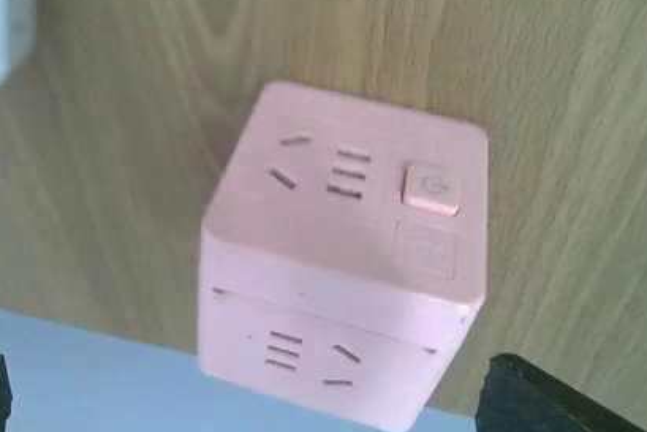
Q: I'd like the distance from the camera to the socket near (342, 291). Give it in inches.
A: Roughly 5 inches.
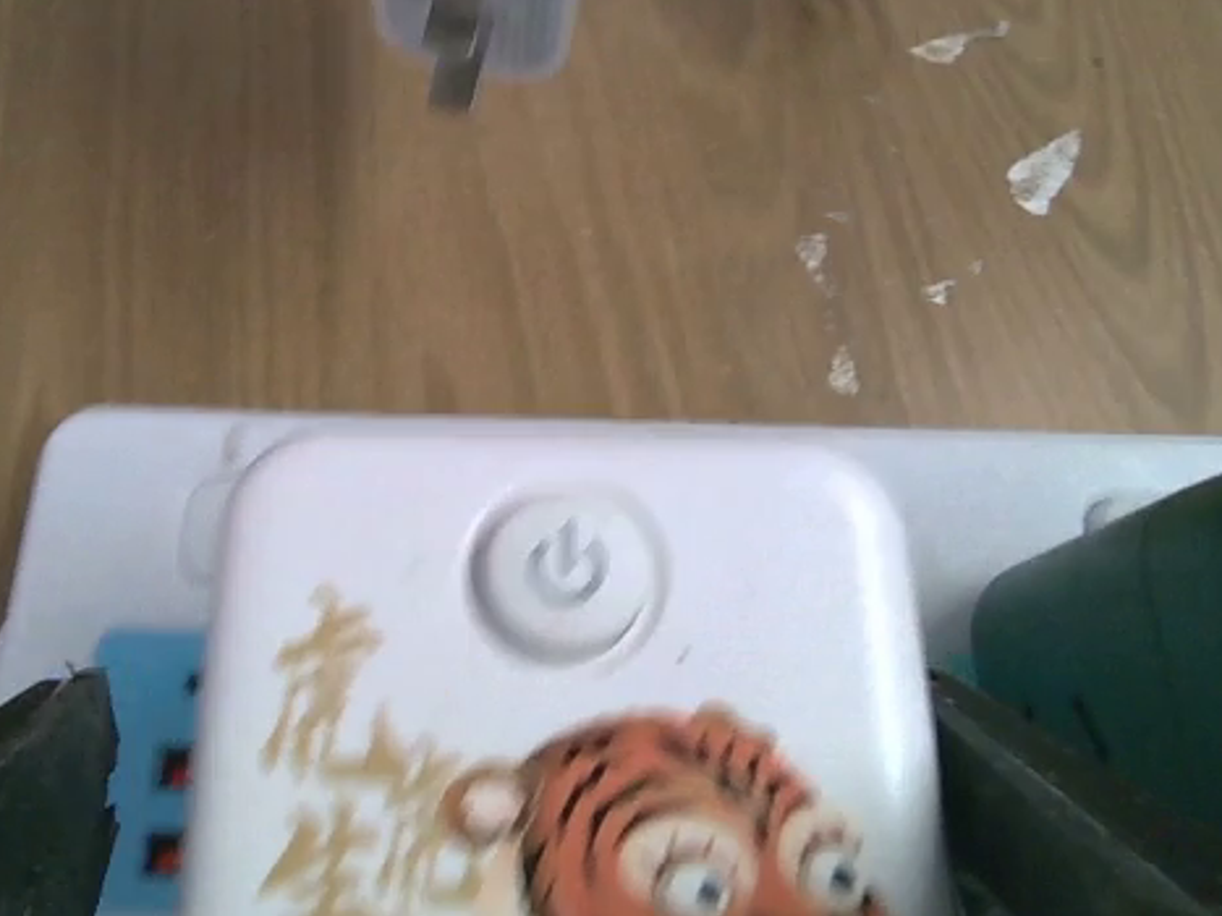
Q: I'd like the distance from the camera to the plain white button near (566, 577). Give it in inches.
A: Roughly 3 inches.
